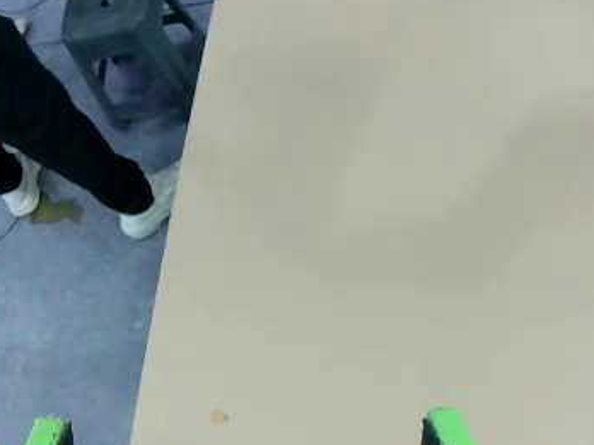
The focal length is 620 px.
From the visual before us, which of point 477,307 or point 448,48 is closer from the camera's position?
point 477,307

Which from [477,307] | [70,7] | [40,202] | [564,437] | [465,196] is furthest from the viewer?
[40,202]

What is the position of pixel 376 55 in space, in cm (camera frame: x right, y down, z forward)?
(10.6, -22.1, 79.5)

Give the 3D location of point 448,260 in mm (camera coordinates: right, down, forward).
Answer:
(169, 41, 679)

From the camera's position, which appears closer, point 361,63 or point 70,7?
point 361,63

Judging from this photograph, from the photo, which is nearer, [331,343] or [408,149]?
[331,343]

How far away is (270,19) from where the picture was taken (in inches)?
33.64

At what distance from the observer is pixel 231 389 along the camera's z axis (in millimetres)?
668

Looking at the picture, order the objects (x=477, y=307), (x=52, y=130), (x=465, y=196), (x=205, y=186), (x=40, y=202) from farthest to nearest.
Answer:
1. (x=40, y=202)
2. (x=52, y=130)
3. (x=205, y=186)
4. (x=465, y=196)
5. (x=477, y=307)

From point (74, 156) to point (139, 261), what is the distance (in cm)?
47.1

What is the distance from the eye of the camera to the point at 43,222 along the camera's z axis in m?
1.88

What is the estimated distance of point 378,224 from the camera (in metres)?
0.71

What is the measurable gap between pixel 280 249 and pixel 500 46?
1.295 feet

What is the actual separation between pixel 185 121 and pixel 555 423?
1552mm

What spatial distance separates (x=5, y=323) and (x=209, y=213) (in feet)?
4.38

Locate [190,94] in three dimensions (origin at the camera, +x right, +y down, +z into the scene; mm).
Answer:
(-321, -393, 1844)

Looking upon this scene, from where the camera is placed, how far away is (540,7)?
78.1cm

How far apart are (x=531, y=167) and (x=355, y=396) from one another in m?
0.34

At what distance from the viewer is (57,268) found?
5.919 ft

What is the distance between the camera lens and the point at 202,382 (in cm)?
67.6

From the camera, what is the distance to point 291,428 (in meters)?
0.64

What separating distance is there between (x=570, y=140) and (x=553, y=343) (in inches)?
9.83

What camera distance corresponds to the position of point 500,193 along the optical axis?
69.6cm
